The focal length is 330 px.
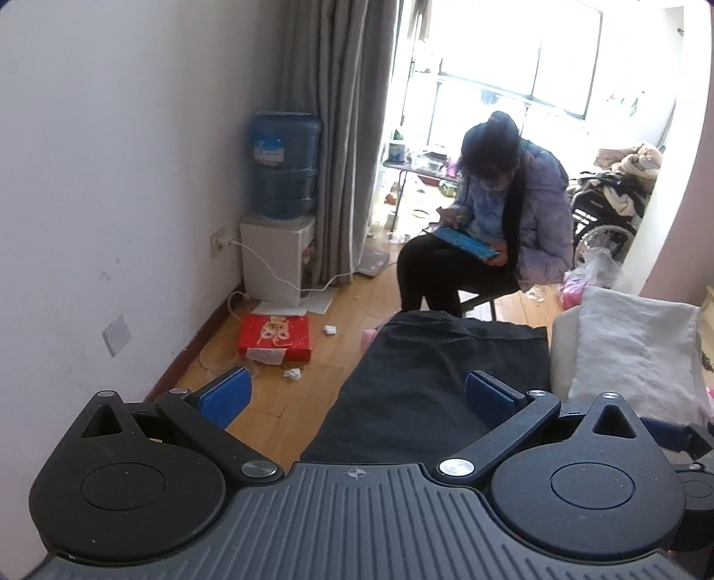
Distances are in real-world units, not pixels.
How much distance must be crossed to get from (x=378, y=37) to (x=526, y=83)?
70.88 inches

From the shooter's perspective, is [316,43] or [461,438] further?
[316,43]

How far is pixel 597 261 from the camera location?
1413mm

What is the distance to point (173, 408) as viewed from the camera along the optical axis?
0.264 feet

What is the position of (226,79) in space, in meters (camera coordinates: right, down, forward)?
(-0.405, -0.664, 0.817)

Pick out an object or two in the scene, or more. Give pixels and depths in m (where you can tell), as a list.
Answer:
- red box [275,337]: 1.096 m
- water dispenser [281,214]
- person [500,223]: 0.962 m
- dark folded garment [437,370]: 0.429 m

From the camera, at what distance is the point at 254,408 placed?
0.93 metres

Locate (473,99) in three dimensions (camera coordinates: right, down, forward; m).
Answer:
(0.888, -1.512, 2.161)

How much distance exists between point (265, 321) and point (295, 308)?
0.17m

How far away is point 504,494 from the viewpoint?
51 mm

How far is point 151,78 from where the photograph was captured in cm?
55.8

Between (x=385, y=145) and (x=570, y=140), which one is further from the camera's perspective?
(x=570, y=140)

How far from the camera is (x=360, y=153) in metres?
1.24

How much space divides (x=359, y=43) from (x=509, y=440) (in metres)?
1.21

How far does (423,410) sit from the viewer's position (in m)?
0.39

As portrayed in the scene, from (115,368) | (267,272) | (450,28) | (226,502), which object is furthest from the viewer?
(450,28)

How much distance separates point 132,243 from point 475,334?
82.7cm

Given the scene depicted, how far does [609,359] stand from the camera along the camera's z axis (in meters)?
0.33
